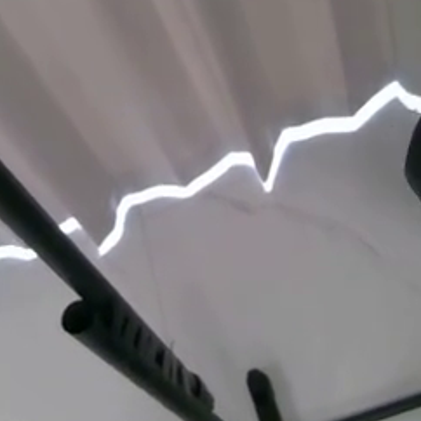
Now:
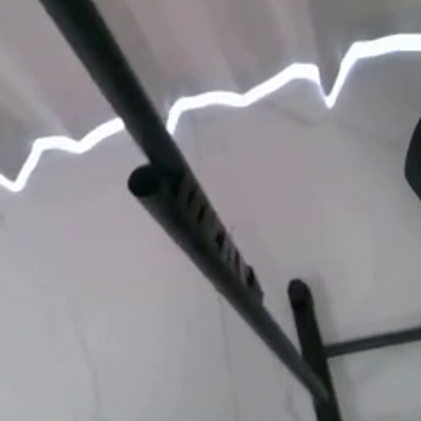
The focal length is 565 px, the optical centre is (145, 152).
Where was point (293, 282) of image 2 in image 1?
[251, 373]
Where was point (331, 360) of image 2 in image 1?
out of view
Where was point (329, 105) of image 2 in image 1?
[267, 190]
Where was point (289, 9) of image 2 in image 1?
[219, 104]
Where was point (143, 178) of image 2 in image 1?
[75, 315]
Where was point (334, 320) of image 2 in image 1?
[296, 407]
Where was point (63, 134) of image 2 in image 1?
[12, 243]
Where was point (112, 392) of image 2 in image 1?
out of view
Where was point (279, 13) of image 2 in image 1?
[210, 108]
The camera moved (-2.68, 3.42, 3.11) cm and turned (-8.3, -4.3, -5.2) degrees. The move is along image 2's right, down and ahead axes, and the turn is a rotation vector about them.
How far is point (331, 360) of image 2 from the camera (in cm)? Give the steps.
Same point in image 1: out of view, so can't triangulate
Estimated depth ≈ 96.3 cm
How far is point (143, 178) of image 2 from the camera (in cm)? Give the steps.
Same point in image 1: (75, 315)
Lens distortion: small
Without the rotation = (75, 315) rotated by (8.3, 4.3, 5.2) degrees = (109, 224)
Disparity in y = 224 - 178 = 46 px
Pixels from centre = 224 - 152 = 72 px
Depth = (focal length · move down - pixels from centre · move ahead) / disparity = (565 · 3.42 - 72 · 3.11) / 46 = (1932.3 - 223.92) / 46 = 1708.38 / 46 = 37.1 cm
